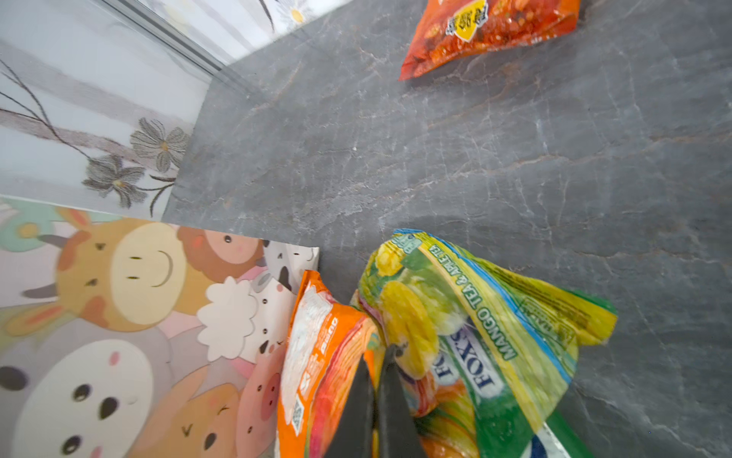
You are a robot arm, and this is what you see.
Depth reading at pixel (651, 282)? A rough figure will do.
Relative to the camera, pixel (651, 282) sits at a depth of 120 mm.
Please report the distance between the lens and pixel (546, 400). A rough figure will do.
Pixel (546, 400) sits 94 mm from the camera.
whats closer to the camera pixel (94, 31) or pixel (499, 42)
Comparing pixel (94, 31) and pixel (499, 42), the smaller distance from the camera belongs to pixel (499, 42).
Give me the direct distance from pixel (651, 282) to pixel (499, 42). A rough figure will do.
The direct distance between pixel (651, 282) and pixel (499, 42) works out to 156 mm.
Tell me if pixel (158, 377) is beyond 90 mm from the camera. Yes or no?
Yes.
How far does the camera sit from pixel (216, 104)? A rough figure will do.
The distance from the camera to pixel (216, 104) is 533 mm.
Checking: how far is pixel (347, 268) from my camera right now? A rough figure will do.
Pixel (347, 268) appears at a camera distance of 225 mm.
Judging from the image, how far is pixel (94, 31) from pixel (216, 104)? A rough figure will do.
Straight-line distance, pixel (94, 31) to pixel (216, 104): 222 mm.
